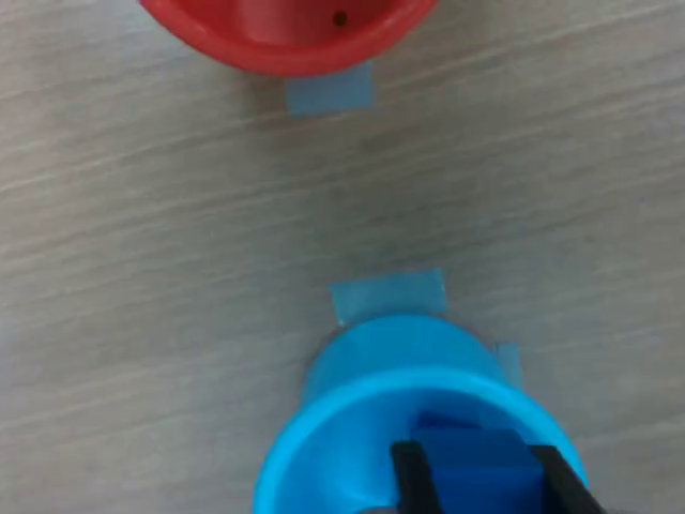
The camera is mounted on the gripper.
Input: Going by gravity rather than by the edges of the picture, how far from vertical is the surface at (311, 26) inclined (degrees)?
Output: 88°
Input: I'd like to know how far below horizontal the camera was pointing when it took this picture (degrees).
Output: 76°
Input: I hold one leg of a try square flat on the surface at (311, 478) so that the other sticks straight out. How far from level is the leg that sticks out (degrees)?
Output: 13°
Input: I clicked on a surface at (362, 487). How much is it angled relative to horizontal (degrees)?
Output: 18°
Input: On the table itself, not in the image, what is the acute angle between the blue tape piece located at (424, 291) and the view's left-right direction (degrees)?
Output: 8°
